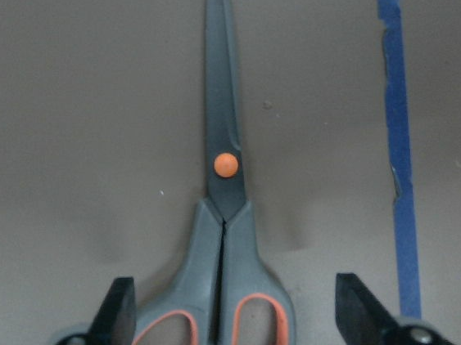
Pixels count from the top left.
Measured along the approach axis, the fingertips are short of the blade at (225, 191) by 0.6 cm.
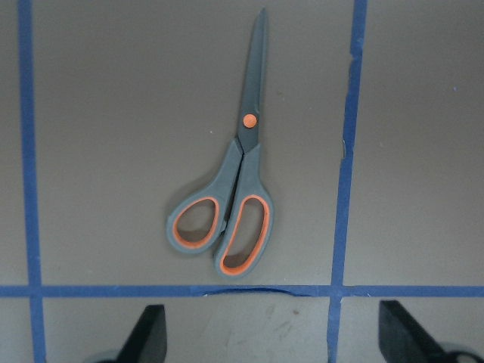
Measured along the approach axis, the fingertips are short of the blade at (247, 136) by 11.3 cm.
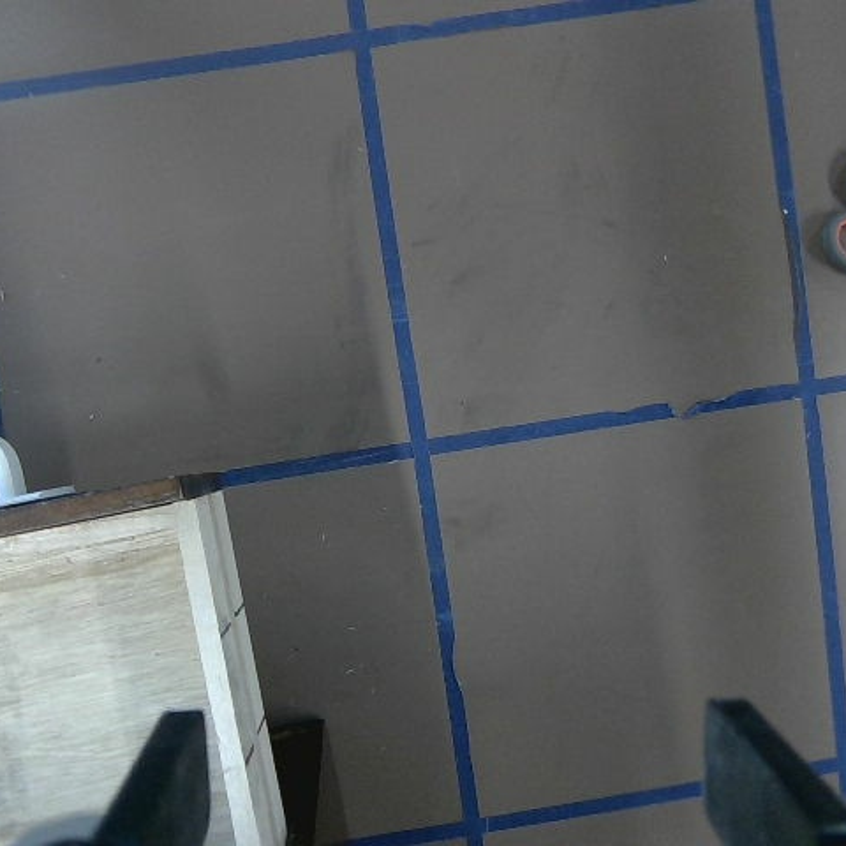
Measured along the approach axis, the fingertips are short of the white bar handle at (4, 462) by 17.9 cm.
